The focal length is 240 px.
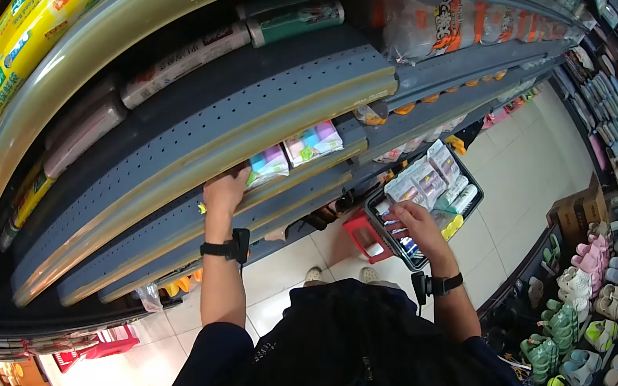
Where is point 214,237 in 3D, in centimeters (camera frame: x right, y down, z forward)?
(-16.6, 7.8, 39.7)

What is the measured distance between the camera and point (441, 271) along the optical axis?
0.400 m

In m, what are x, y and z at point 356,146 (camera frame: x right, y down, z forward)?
(0.116, -0.114, 0.571)

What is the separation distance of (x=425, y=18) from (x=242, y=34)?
347 millimetres

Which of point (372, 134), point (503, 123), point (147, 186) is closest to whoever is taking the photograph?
point (147, 186)

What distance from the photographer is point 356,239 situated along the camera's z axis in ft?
4.639

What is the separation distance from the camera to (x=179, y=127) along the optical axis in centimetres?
32.2

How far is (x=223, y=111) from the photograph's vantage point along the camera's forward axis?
1.070ft

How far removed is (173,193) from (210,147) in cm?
9.3

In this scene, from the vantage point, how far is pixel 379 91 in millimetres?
346

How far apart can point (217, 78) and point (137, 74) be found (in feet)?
0.495

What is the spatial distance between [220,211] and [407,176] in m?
0.705

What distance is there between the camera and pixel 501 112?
5.171 feet

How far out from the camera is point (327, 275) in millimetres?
1419

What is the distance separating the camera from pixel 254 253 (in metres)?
1.354

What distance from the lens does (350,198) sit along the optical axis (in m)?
1.288

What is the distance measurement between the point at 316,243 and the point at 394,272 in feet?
1.740

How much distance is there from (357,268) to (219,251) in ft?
3.979

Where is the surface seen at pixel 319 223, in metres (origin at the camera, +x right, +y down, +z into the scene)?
(0.057, 0.172, 1.359)

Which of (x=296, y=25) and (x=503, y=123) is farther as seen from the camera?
(x=503, y=123)

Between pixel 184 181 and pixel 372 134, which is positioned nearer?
pixel 184 181

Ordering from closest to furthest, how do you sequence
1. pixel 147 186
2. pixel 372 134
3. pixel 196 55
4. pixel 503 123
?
1. pixel 147 186
2. pixel 196 55
3. pixel 372 134
4. pixel 503 123
